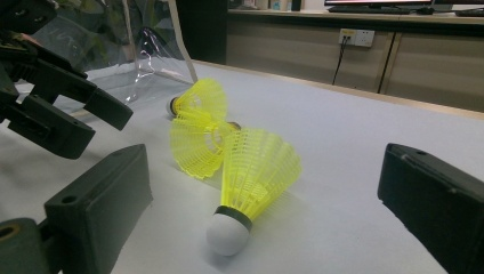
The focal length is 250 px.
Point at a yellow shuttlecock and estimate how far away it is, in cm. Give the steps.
Position in the image: (260, 159)
Opposite edges: (209, 225), (278, 137)
Span in the image = sqrt((278 - 209)^2 + (225 - 137)^2) = 112 px
Actual span: about 7.5 cm
Distance = focal length * actual span / span in the image = 250 * 7.5 / 112 = 16.7 cm
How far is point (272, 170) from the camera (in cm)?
17.5
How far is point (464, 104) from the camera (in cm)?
118.7
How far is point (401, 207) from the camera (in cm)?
9.0
